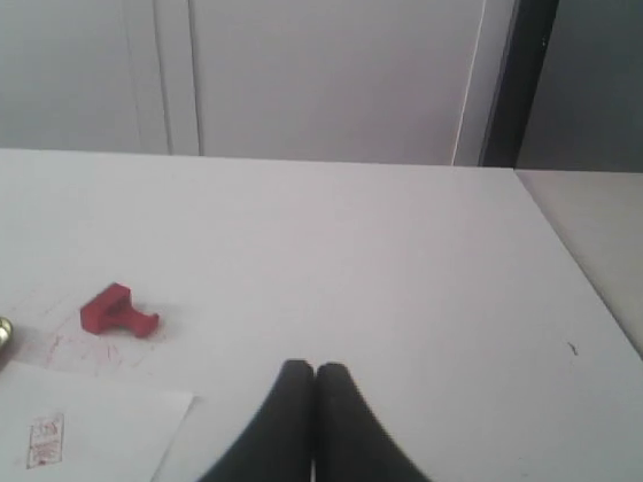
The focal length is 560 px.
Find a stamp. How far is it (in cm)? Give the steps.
Position in the image: (117, 313)
Edge pixels: (118, 329), (122, 284)
Size in the image = √((122 − 118)² + (329 − 284)²) = 45 px
Physical size ≈ 3.7 cm
Depth = focal length × physical size ÷ size in the image = 560 × 3.7 ÷ 45 = 46.0 cm
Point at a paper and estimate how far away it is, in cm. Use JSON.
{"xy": [76, 448], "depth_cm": 37.2}
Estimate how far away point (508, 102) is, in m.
0.786
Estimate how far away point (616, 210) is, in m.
0.639
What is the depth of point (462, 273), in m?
0.533
